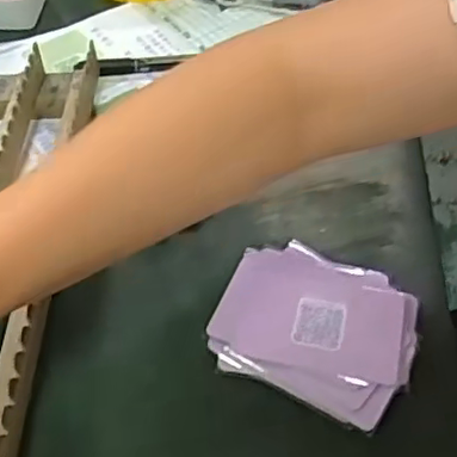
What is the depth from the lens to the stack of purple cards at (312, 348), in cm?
38.4
